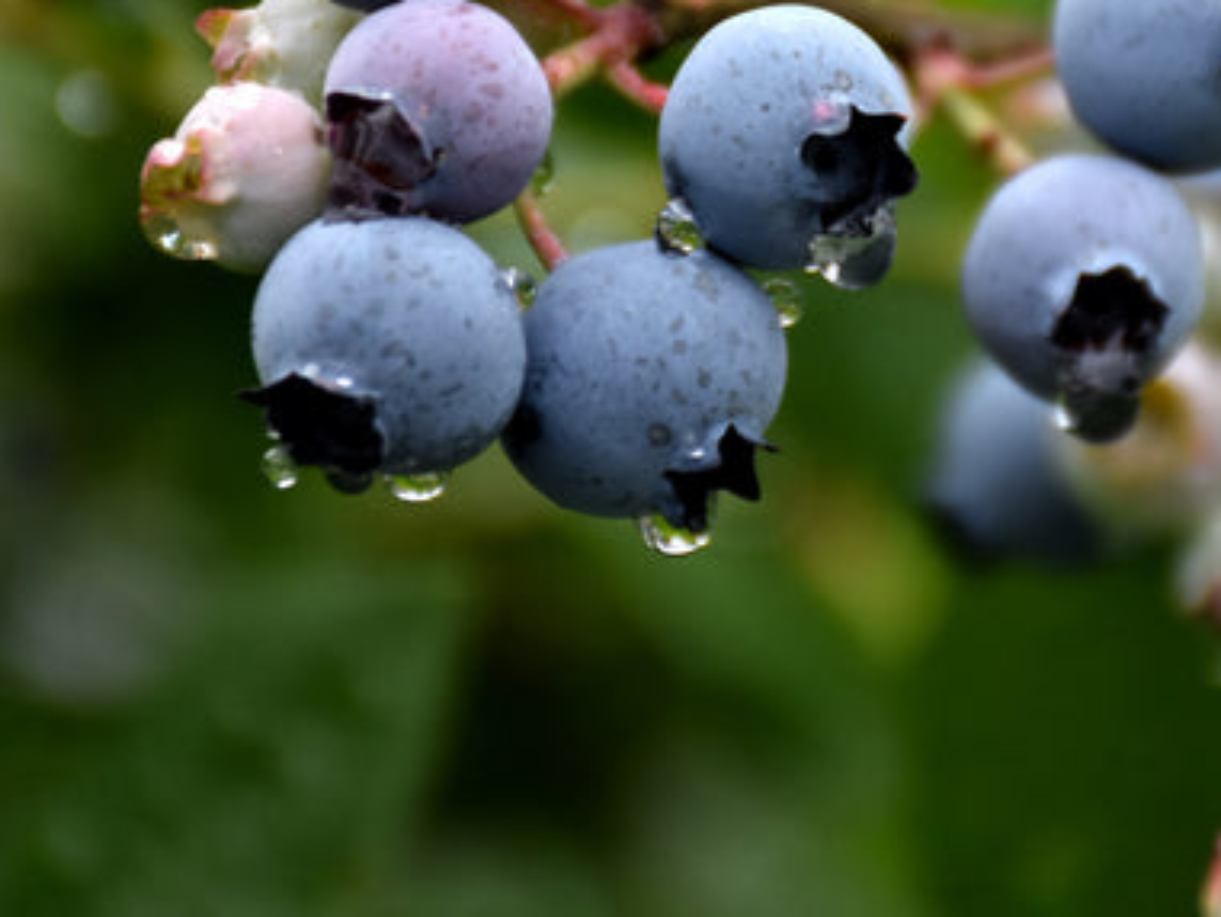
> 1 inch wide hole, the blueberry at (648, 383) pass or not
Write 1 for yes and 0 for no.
1
